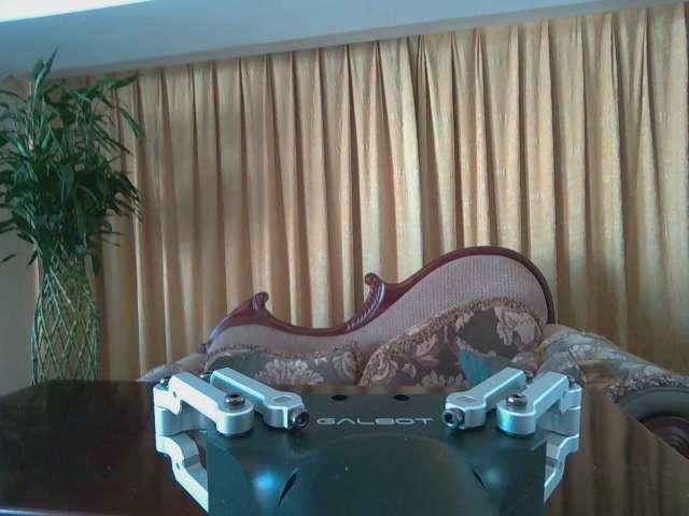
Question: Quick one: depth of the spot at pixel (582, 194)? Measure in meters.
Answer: 2.37 m

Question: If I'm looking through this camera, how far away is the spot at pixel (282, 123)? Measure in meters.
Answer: 2.63 m

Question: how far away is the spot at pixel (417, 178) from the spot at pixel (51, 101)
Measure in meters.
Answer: 2.05 m

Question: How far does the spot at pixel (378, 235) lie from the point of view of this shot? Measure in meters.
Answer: 2.53 m

